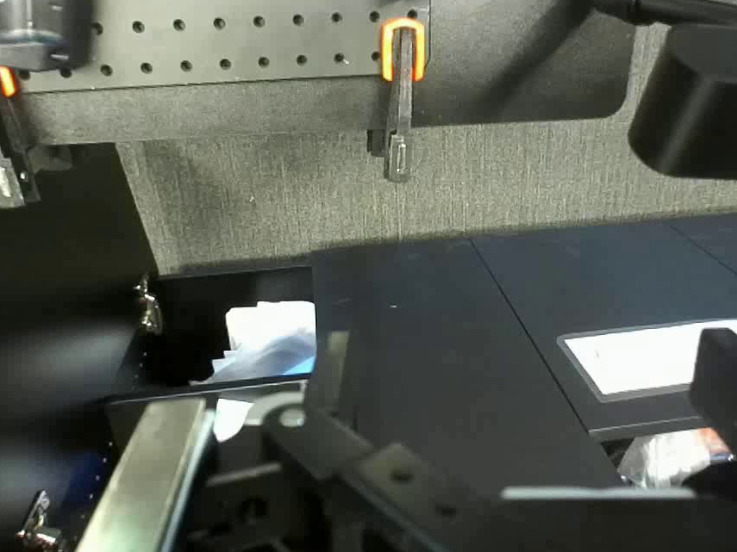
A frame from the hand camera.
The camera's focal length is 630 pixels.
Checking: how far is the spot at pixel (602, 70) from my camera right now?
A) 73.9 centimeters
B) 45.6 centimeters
B
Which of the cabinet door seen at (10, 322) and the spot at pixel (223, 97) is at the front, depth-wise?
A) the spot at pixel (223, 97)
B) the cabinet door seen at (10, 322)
A
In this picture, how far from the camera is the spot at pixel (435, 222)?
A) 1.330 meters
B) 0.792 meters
A
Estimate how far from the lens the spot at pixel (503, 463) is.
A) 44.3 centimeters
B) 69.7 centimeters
B
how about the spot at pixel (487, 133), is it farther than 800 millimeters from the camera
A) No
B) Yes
B
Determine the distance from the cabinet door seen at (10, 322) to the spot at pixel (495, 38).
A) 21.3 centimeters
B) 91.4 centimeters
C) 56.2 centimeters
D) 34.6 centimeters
C
